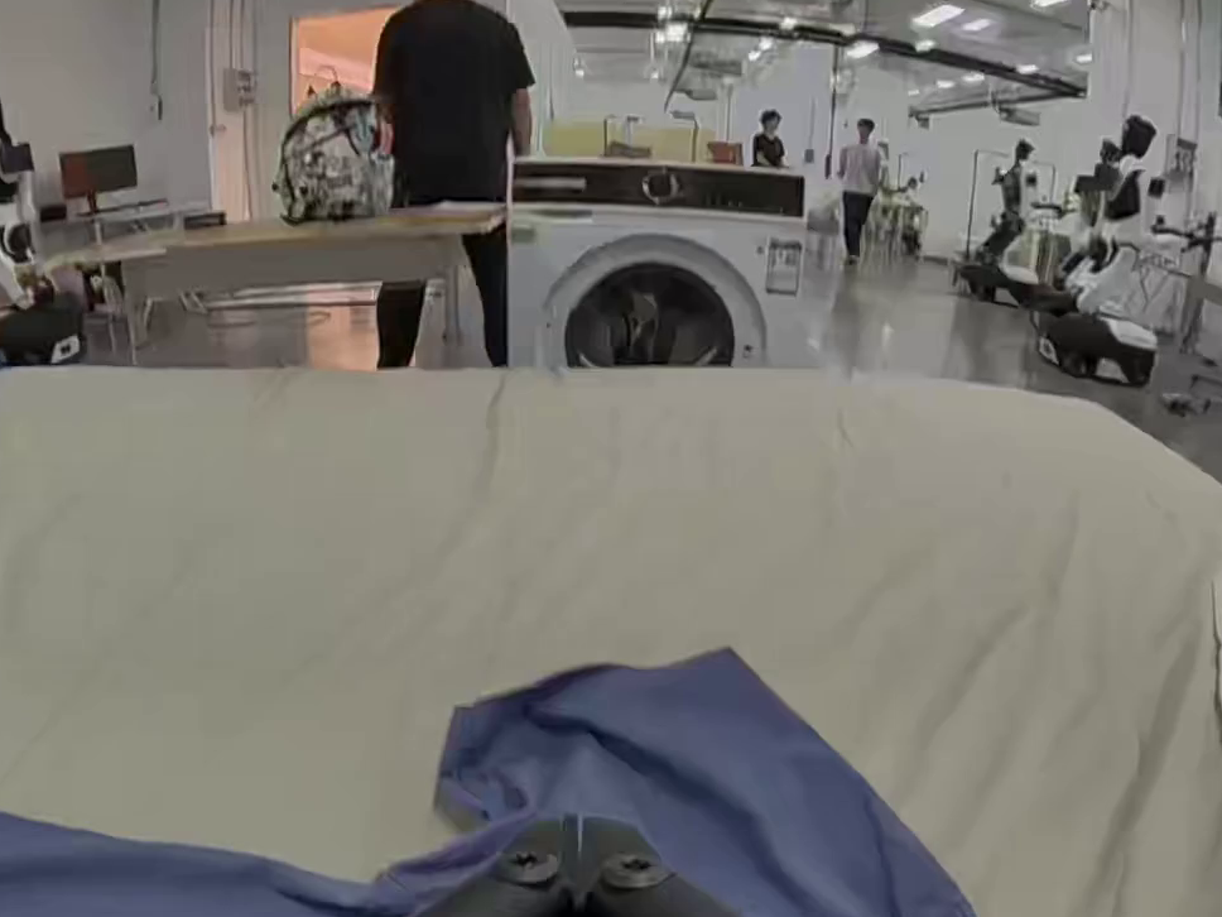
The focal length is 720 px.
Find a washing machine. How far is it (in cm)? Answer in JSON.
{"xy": [639, 262], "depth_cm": 135.3}
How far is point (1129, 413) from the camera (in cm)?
289.0
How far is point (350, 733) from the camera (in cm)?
33.2
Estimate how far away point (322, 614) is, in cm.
41.6
